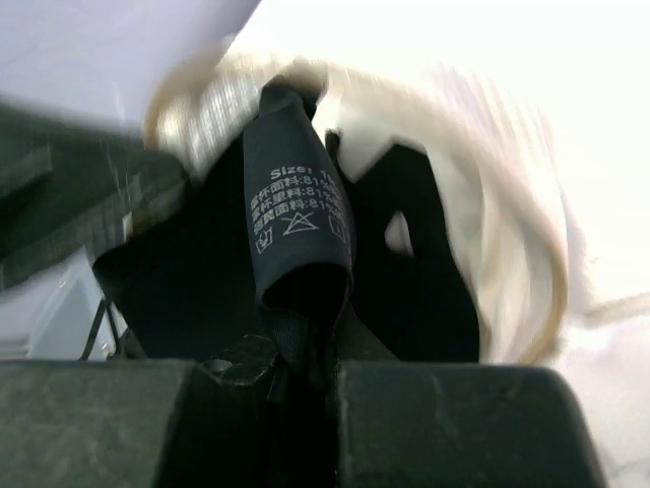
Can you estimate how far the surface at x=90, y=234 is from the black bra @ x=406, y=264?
0.185 m
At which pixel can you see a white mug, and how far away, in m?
White mug not visible
